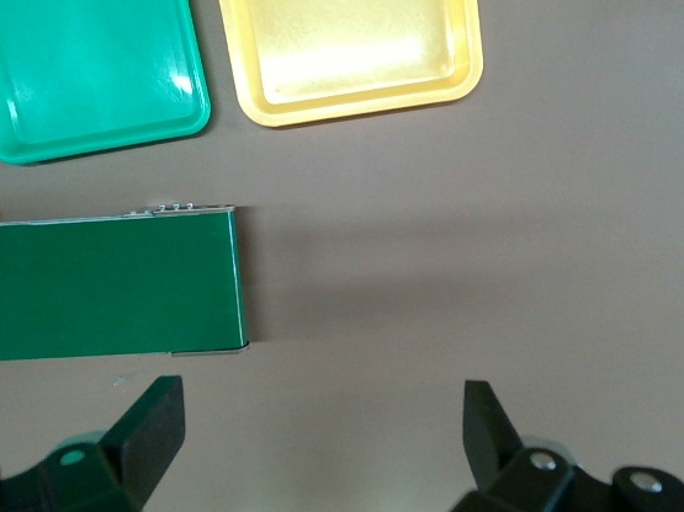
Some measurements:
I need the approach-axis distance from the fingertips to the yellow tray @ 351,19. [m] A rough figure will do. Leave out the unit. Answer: 0.38
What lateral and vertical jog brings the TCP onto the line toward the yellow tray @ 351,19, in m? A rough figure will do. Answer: 0.01 to the right, then 0.23 up
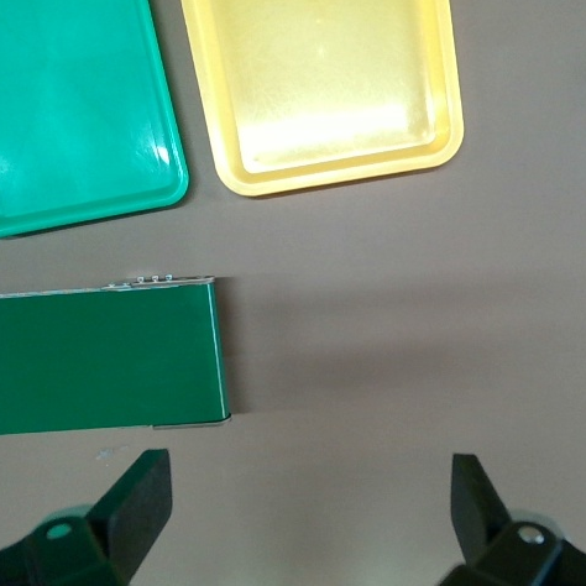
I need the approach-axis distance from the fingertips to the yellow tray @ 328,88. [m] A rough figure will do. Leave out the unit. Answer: 0.38
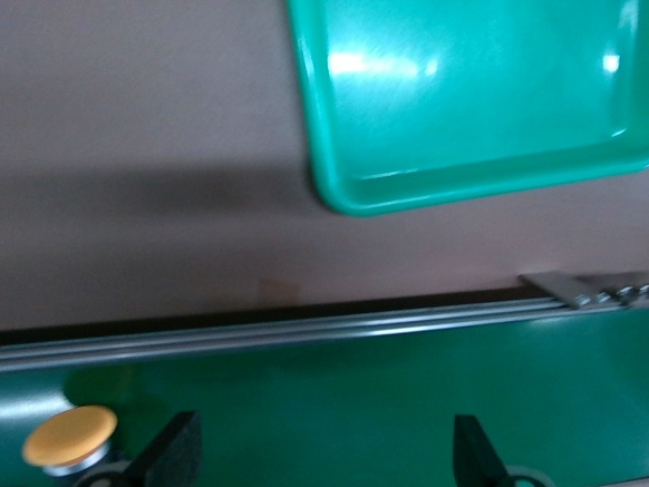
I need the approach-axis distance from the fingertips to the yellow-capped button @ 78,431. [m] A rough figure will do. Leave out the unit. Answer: 0.06
